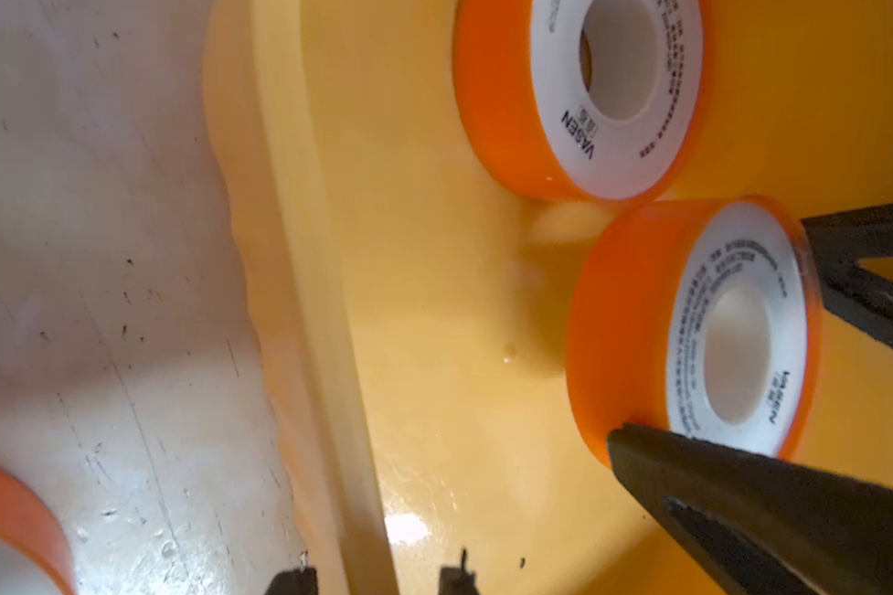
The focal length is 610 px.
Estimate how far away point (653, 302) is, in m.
0.135
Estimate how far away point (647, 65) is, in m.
0.157
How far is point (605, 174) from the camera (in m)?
0.150
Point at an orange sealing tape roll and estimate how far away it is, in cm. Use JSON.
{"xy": [698, 315], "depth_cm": 13.5}
